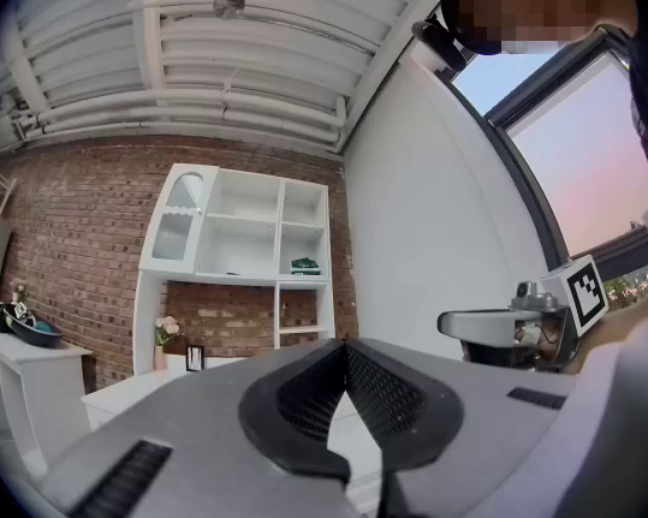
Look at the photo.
Prompt: If I'm looking through this camera, how far away is pixel (271, 257)?
Response: 1.21 m

Prompt: Pixel (351, 137) is how far from the camera?
Response: 1.62 m

Prompt: Farther one, pixel (237, 275) or pixel (325, 76)?
Response: Pixel (325, 76)

Prompt: dist pixel (325, 76) to pixel (237, 275)?
Response: 1.80 m

Prompt: For this image, determine the depth of pixel (381, 239).
Response: 1.13 m

